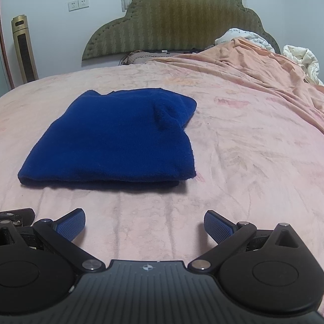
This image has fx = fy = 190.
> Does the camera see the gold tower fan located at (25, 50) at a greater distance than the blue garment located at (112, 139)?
yes
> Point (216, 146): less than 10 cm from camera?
no
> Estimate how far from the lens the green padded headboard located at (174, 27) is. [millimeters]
1290 mm
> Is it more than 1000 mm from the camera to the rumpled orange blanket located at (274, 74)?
no
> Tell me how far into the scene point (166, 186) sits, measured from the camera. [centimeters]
19.8 cm
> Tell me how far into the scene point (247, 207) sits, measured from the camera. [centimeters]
17.4 cm
